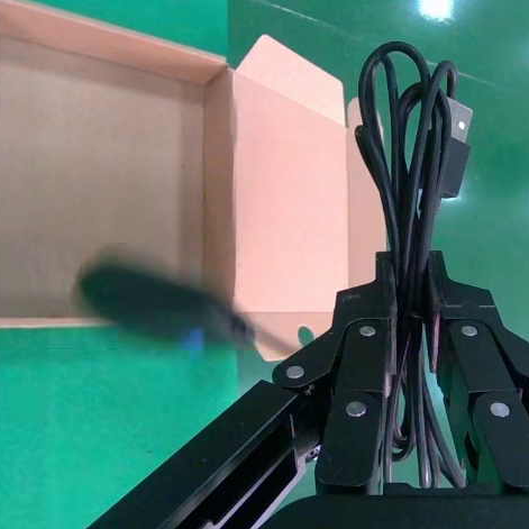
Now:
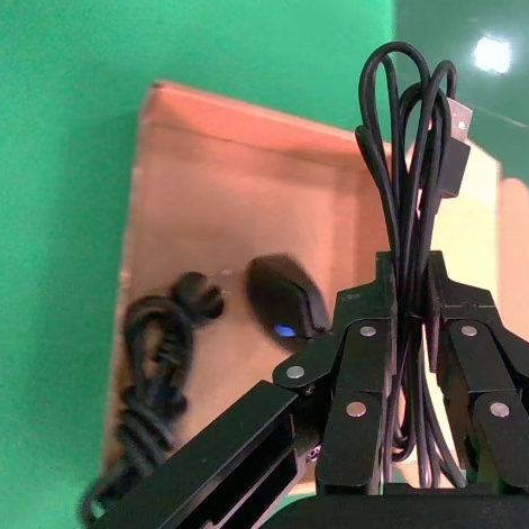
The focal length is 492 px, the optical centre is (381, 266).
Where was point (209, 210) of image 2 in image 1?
[57, 113]
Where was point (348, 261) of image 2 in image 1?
[199, 161]
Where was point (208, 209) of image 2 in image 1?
[56, 112]
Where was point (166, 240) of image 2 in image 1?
[16, 137]
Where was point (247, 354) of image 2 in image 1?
[101, 234]
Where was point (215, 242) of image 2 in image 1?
[64, 140]
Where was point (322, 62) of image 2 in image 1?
out of view
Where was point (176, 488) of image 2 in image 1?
on the gripper
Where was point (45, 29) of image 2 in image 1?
out of view
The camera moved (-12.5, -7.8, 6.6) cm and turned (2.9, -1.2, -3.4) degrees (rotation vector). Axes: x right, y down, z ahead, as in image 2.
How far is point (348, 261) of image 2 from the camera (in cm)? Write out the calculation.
Same point in image 1: (199, 161)
Lens distortion: small
Corrected for the turn = (199, 161) rotated by (-2.9, 1.2, 3.4) degrees = (218, 177)
Shift in x = 218 - 348 = -130 px
Pixels from centre = 218 - 381 = -163 px
Depth = (focal length * move right - pixels from centre * move ahead) / shift = (492 * (-12.5) - (-163) * 6.6) / (-130) = (-6150 - (-1075.8)) / (-130) = -5074.2 / (-130) = 39.0 cm
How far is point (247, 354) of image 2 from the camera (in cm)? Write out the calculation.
Same point in image 1: (101, 234)
Lens distortion: small
Corrected for the turn = (101, 234) rotated by (-2.9, 1.2, 3.4) degrees = (117, 243)
Shift in x = 117 - 247 = -130 px
Pixels from centre = 117 - 381 = -264 px
Depth = (focal length * move right - pixels from centre * move ahead) / shift = (492 * (-12.5) - (-264) * 6.6) / (-130) = (-6150 - (-1742.4)) / (-130) = -4407.6 / (-130) = 33.9 cm
